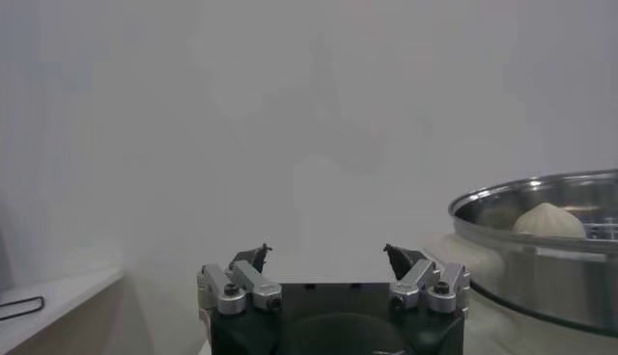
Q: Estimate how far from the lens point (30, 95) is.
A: ~61.7 cm
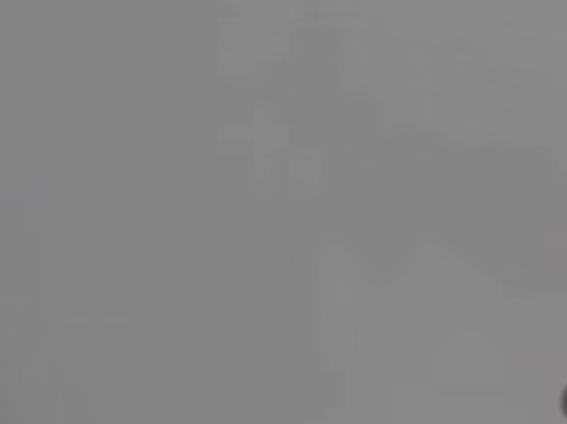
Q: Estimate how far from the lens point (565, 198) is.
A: ~61.1 cm
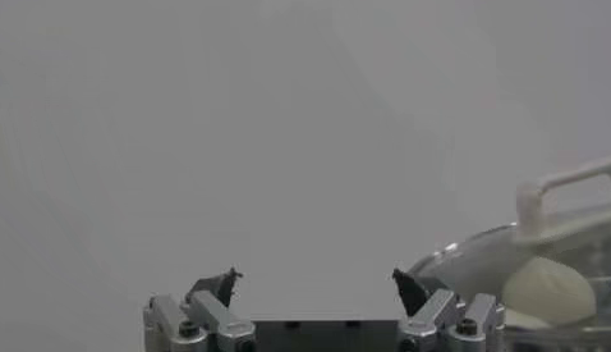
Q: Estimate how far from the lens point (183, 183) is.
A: ~61.9 cm
